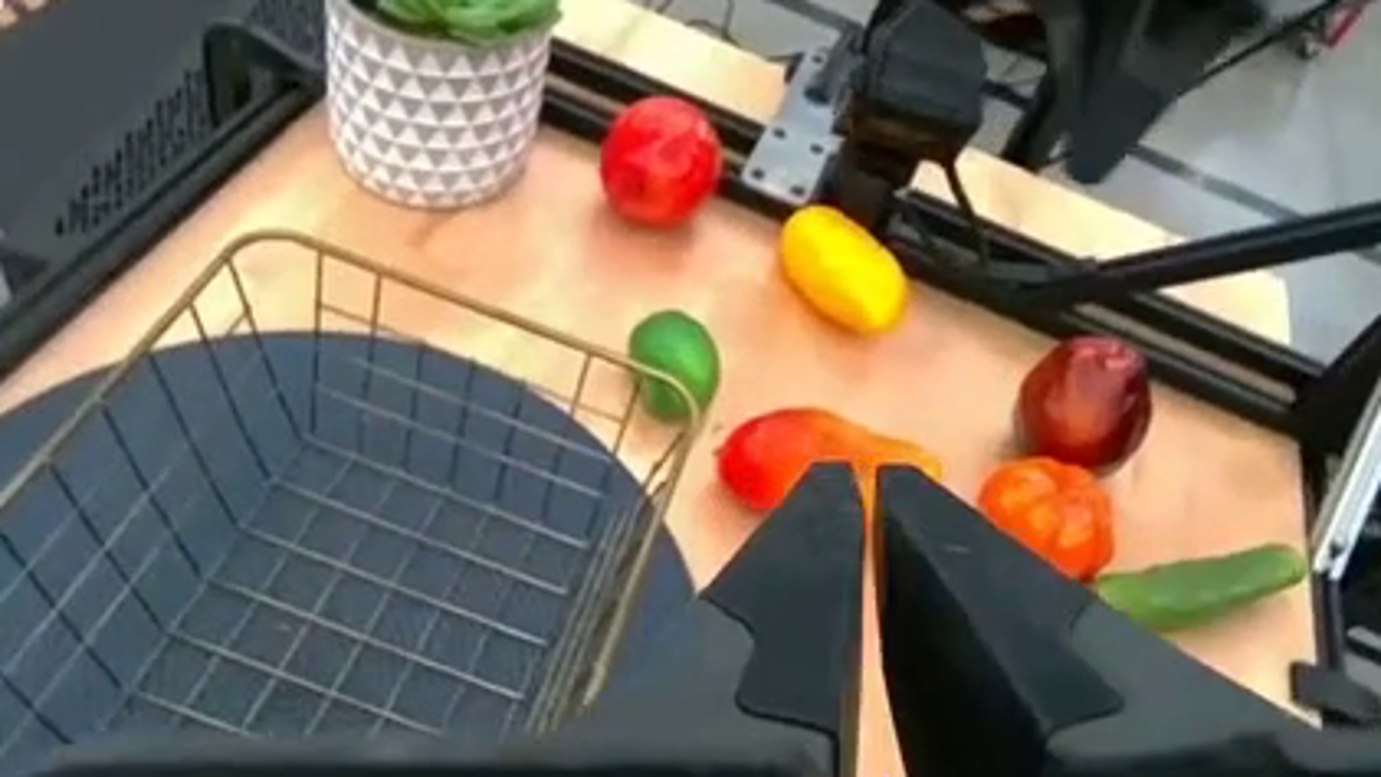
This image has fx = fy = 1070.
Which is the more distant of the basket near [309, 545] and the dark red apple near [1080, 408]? dark red apple
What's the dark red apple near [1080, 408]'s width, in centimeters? 7.6
